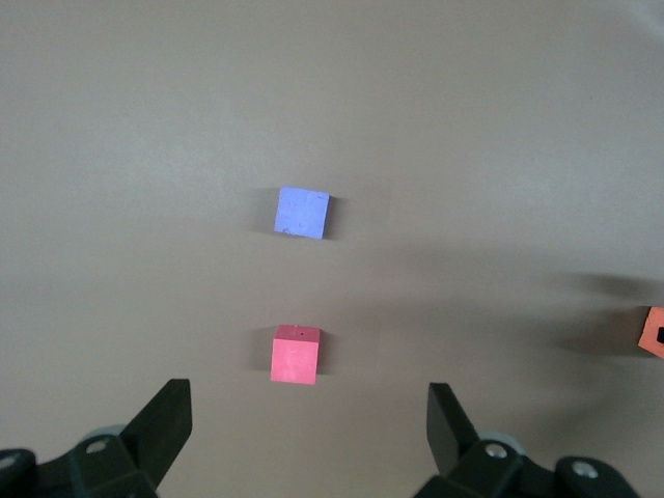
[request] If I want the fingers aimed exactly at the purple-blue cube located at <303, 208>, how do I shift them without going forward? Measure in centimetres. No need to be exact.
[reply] 3 cm left; 9 cm up
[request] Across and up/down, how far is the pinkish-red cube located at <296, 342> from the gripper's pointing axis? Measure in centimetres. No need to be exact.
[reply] 4 cm left; 9 cm down
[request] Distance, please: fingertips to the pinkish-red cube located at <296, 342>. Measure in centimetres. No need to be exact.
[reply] 37 cm
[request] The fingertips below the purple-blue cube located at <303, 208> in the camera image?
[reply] yes
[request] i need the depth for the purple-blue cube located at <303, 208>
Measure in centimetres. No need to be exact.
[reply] 51 cm
